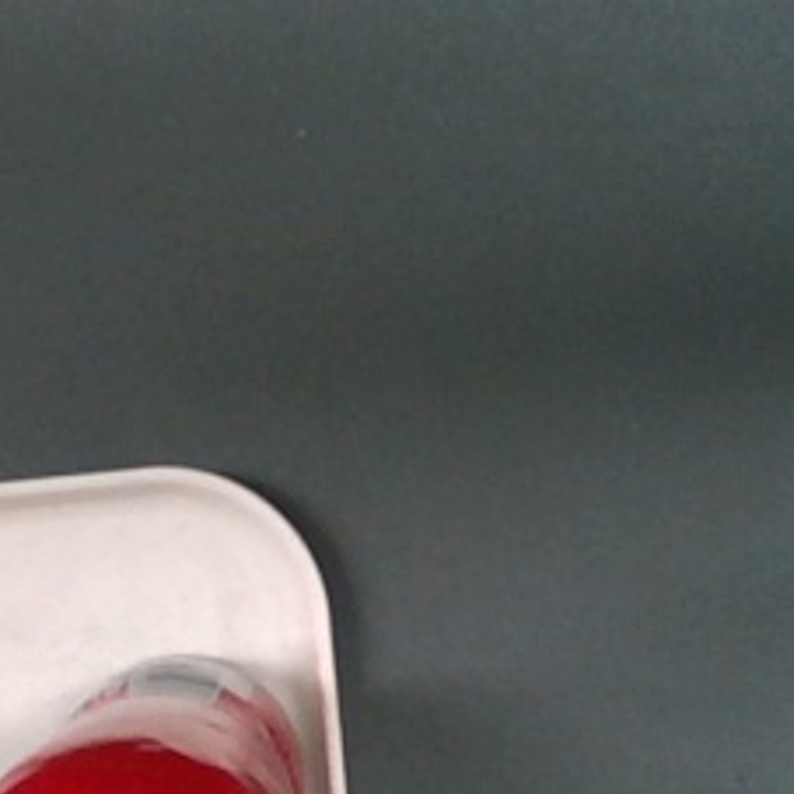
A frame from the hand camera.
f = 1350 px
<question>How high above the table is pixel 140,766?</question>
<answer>0.118 metres.</answer>
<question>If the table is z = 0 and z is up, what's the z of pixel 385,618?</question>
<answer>0.000 metres.</answer>
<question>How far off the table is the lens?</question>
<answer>0.293 metres.</answer>
